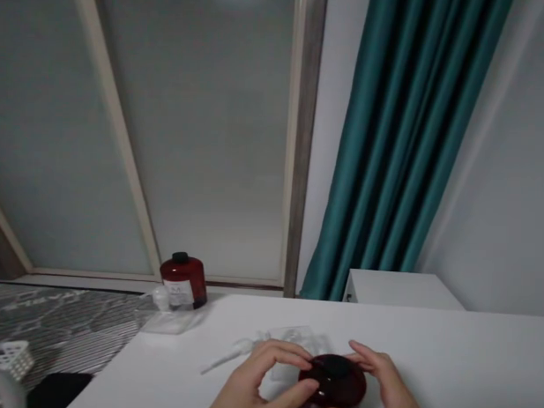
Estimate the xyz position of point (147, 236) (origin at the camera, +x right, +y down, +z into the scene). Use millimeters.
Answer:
(-737, 273, 1756)

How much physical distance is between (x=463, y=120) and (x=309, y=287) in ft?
3.872

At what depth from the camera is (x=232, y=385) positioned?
0.770 ft

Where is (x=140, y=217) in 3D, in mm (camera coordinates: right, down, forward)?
(-723, 114, 1671)

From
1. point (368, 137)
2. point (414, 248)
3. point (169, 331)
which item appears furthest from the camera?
point (414, 248)

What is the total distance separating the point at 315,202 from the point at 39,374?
3.536 feet

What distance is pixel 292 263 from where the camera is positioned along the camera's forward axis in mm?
1492

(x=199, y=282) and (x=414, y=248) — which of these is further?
(x=414, y=248)

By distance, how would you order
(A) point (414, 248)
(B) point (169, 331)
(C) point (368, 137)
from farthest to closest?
(A) point (414, 248) → (C) point (368, 137) → (B) point (169, 331)

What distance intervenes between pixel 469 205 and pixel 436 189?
0.562 ft

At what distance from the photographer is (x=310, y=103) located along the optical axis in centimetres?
114.9

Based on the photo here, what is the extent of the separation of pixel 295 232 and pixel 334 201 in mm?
338

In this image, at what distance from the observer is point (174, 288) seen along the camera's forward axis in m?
0.505

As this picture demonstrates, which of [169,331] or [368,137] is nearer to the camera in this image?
[169,331]

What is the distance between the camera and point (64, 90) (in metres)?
1.447

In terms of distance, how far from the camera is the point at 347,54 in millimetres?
1094

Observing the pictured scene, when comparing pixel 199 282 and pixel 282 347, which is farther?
pixel 199 282

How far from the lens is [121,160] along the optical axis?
59.37 inches

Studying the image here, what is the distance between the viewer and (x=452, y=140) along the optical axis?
984 mm

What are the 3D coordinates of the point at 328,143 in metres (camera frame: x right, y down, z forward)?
(0.229, -0.311, 1.146)

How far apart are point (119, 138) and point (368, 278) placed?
1420 millimetres

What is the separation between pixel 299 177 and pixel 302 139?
0.204 metres

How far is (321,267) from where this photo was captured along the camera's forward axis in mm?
1312
